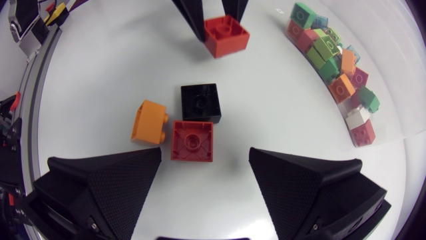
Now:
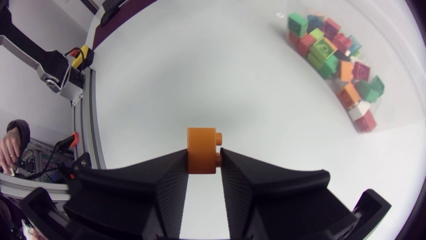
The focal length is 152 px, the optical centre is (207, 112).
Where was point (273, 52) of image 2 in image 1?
[269, 40]
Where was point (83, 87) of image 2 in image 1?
[43, 42]
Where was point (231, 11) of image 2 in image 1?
out of view
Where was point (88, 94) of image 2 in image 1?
[45, 53]
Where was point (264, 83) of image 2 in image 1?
[256, 67]
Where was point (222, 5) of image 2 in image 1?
out of view
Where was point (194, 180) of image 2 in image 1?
hidden
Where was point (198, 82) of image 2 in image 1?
[170, 50]
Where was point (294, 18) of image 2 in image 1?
[301, 6]
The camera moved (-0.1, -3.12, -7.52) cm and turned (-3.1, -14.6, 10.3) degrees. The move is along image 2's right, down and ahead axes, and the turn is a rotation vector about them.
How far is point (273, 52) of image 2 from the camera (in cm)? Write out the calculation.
In image 1: (269, 40)
Lens distortion: too large to triangulate
Depth ≈ 23.9 cm
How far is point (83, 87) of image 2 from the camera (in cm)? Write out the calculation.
In image 1: (43, 42)
Lens distortion: too large to triangulate
Depth ≈ 30.7 cm
